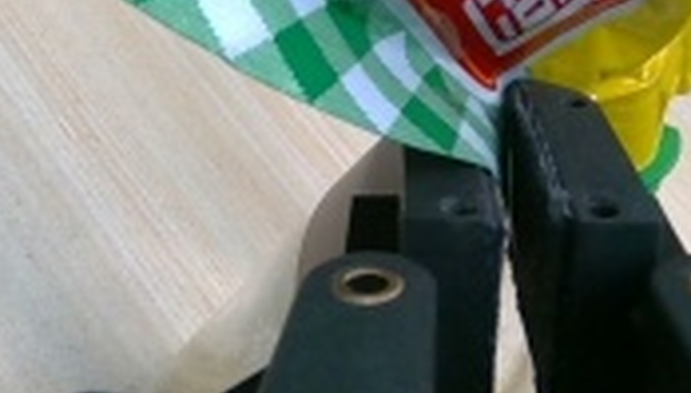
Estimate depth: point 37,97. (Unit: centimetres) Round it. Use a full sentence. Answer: From the lens, point 37,97 is about 22 centimetres away.
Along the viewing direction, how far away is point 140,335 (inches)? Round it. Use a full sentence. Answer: Relative to the camera, point 140,335 sits at a depth of 8 inches.
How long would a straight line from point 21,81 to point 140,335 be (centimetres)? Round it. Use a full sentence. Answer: A string stretched from point 21,81 to point 140,335 would measure 7 centimetres.
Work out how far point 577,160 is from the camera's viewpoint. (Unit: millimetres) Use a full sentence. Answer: From the viewpoint of this photo, point 577,160 is 85 millimetres away.
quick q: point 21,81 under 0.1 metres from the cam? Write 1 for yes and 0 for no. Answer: 0
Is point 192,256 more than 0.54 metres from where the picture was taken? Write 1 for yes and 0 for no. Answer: 0
